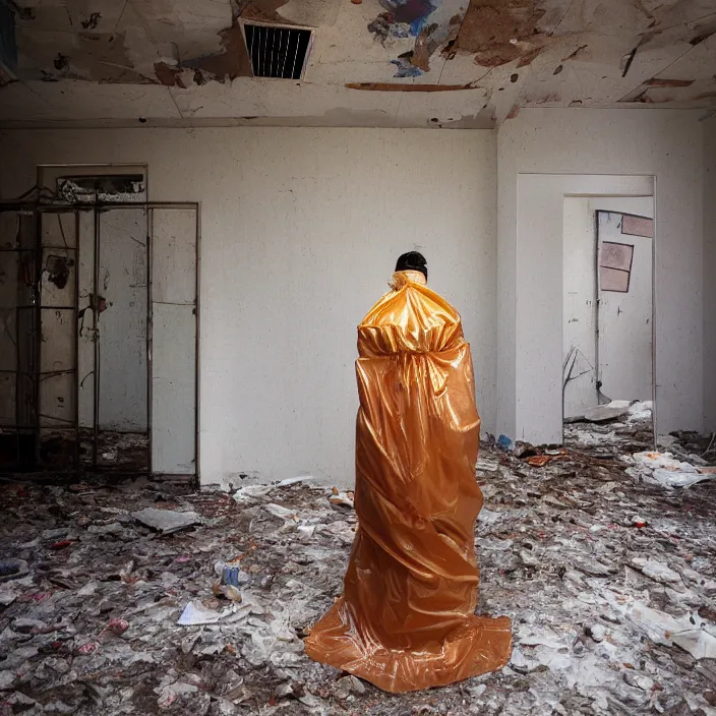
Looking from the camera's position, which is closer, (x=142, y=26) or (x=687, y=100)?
(x=142, y=26)

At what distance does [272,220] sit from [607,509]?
3.52m

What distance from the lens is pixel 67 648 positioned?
7.07 ft

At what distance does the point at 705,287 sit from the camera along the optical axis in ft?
15.1

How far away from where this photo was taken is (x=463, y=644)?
198 cm

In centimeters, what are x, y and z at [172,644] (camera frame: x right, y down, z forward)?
(-79, 122, 218)

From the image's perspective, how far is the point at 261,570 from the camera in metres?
2.92

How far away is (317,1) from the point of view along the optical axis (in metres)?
2.87

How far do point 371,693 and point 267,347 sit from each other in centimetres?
314

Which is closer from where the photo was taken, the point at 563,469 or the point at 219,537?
the point at 219,537

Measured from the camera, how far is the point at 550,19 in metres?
3.15

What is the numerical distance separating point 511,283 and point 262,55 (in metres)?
2.63

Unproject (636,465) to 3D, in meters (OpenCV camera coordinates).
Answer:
(2.37, 0.91, 4.36)

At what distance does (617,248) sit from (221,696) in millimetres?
5522

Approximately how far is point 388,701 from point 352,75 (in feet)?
12.3

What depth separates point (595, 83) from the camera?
4086mm

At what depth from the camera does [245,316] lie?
14.9 ft

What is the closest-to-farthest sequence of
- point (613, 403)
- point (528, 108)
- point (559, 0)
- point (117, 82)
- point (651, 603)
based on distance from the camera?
point (651, 603), point (559, 0), point (117, 82), point (528, 108), point (613, 403)

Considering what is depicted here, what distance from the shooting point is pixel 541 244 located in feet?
14.7

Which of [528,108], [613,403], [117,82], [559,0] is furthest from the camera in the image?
[613,403]

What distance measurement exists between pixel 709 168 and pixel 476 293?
7.75ft

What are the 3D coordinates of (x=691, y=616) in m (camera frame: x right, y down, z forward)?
(1.51, 1.17, 2.32)
